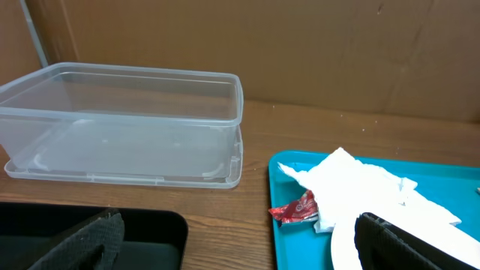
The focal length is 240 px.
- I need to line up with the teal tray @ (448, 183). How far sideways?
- 333 millimeters to the right, roughly.
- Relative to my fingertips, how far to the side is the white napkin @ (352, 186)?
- Best guess: 153 millimeters to the right.
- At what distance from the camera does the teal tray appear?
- I'd say 386 millimeters.
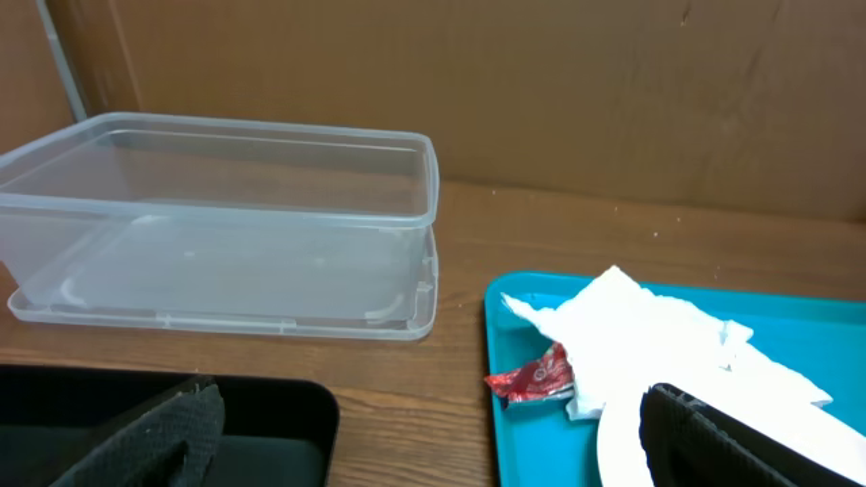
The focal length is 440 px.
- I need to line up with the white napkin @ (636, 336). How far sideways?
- 153 millimeters to the right, roughly.
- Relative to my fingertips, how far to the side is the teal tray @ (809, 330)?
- Best guess: 334 millimeters to the right.
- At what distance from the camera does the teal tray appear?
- I'd say 387 millimeters.
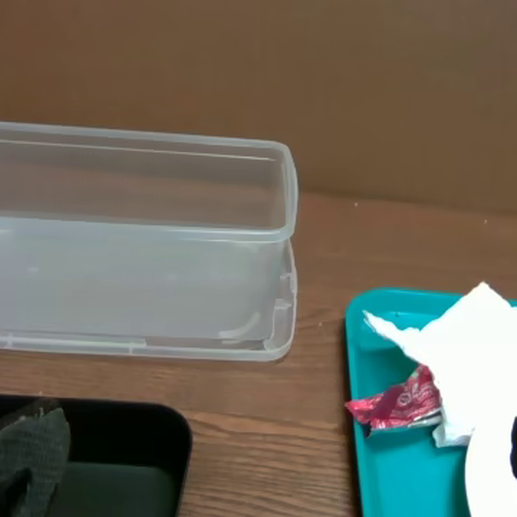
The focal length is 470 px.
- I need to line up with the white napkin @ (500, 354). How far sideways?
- 150 millimeters to the right, roughly.
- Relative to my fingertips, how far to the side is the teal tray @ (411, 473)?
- Best guess: 68 millimeters to the right.
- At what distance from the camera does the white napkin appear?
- I'd say 337 millimeters.
